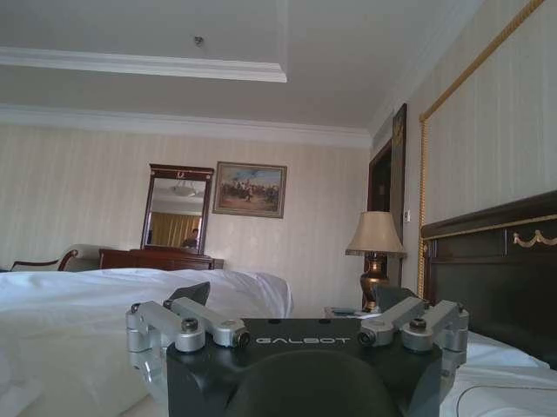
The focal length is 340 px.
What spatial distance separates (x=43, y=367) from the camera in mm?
513

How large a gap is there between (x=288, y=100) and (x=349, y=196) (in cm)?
125.3

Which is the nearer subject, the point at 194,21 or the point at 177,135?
the point at 194,21

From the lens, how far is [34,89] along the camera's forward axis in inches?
139.88

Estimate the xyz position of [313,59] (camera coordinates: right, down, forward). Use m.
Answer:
(0.309, -1.190, 2.677)

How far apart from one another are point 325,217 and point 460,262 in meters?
2.218

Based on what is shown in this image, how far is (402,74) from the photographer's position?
2727 millimetres

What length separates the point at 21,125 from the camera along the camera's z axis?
404.0 cm

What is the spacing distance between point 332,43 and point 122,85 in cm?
208.5

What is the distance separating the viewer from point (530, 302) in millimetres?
1128

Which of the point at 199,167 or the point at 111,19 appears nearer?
the point at 111,19

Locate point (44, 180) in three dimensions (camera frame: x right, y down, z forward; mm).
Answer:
(-2670, -349, 3930)

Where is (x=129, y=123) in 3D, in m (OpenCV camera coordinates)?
(-1.717, -1.025, 4.015)

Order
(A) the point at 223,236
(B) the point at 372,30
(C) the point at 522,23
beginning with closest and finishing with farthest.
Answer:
(C) the point at 522,23
(B) the point at 372,30
(A) the point at 223,236

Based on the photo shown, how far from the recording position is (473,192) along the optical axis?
1620mm

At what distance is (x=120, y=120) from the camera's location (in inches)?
158.39

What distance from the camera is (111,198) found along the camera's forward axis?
3883 millimetres

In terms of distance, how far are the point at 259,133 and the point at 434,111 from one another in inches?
85.09

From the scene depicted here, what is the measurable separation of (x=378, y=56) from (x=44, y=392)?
9.059 ft

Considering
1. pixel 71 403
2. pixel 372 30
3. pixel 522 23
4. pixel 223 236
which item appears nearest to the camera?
pixel 71 403

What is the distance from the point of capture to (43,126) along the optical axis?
403.4cm

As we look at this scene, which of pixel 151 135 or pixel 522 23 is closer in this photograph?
pixel 522 23

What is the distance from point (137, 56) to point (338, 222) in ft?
8.400
